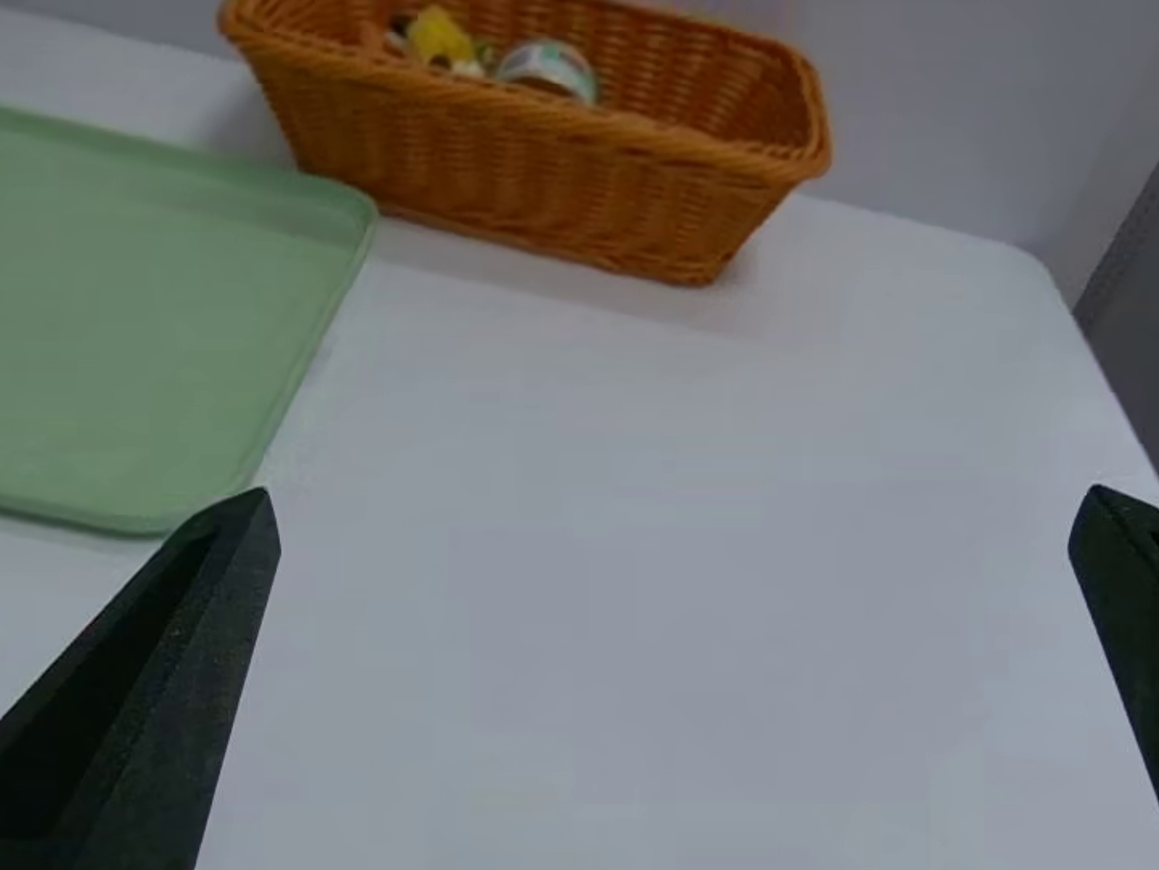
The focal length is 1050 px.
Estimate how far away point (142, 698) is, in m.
0.084
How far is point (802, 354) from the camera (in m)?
0.524
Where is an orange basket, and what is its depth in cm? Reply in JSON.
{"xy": [542, 158], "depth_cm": 49.1}
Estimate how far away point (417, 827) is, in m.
0.288
